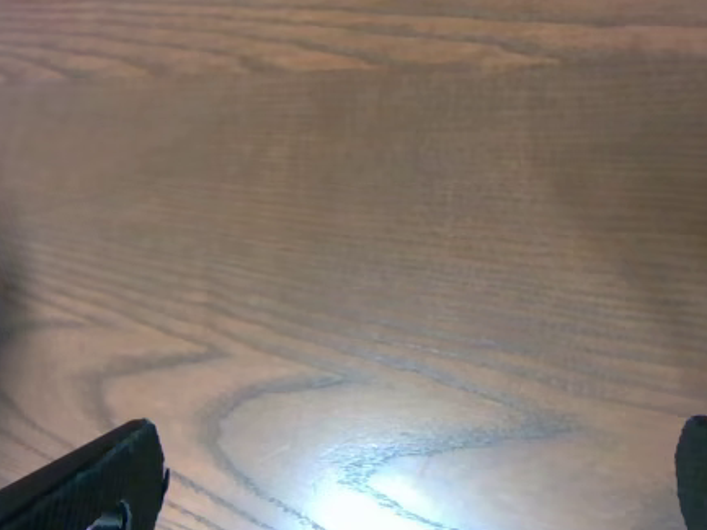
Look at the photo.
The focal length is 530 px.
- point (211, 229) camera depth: 34 cm.
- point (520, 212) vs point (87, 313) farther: Point (87, 313).
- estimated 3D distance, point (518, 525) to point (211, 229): 24 cm.
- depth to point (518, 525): 23 cm.
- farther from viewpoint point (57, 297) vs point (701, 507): Point (57, 297).
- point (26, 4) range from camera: 48 cm.
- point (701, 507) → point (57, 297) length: 40 cm.
